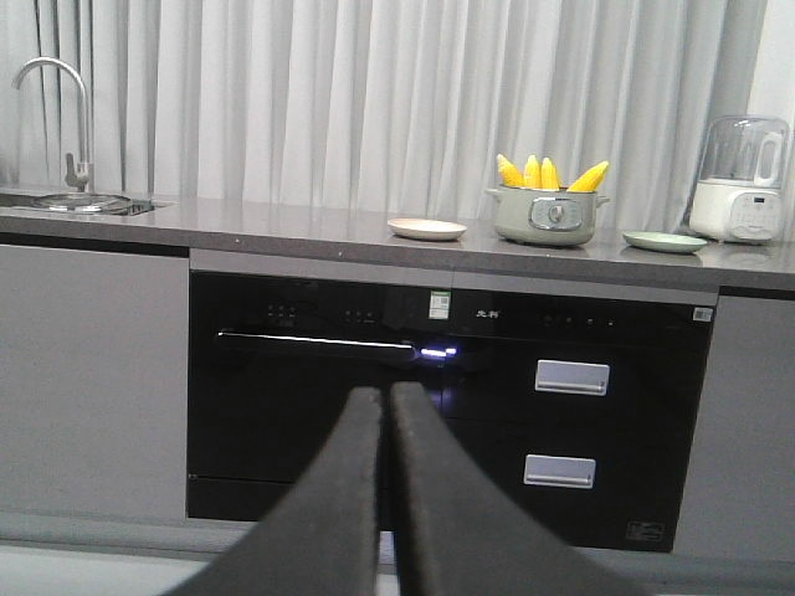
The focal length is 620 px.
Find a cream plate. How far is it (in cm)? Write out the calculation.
Position in the image: (426, 229)
Edges: (387, 225), (464, 234)
Size in the image = √((464 - 387)² + (234 - 225)²) = 78 px
Physical size ≈ 17.8 cm
Depth = focal length · physical size / size in the image = 620 · 17.8 / 78 = 141.5 cm
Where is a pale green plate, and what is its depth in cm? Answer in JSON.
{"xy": [663, 242], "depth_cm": 148.1}
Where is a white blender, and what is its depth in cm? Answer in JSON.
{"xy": [740, 178], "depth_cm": 176.6}
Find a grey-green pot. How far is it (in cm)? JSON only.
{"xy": [545, 216], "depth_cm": 139.1}
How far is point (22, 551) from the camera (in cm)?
144.8
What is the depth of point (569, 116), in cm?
186.5
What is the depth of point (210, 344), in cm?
136.4
